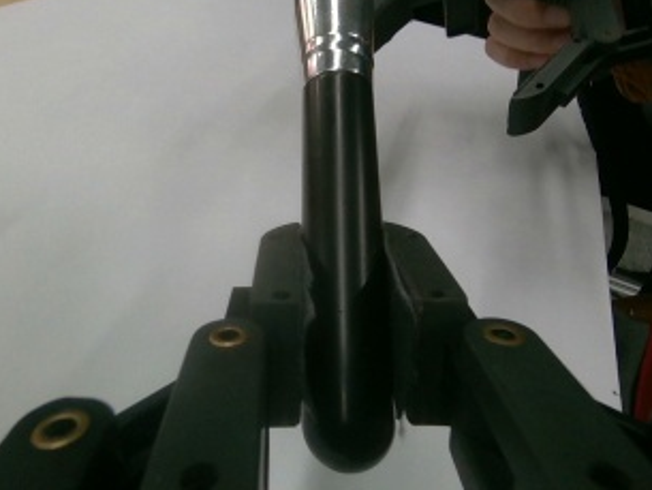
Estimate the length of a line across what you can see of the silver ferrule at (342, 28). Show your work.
Physical size ≈ 1.7 cm
Opposite edges: (300, 28), (373, 28)
Size in pixels = 373 − 300 = 73 px
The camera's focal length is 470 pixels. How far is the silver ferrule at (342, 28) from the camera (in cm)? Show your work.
Depth = focal length × physical size / size in pixels = 470 × 1.7 / 73 = 10.9 cm
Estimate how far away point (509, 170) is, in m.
0.324
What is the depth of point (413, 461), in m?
0.167
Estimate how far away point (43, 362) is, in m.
0.174
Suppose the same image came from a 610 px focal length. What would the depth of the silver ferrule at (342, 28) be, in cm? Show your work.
Depth = focal length × physical size / size in pixels = 610 × 1.7 / 73 = 14.2 cm
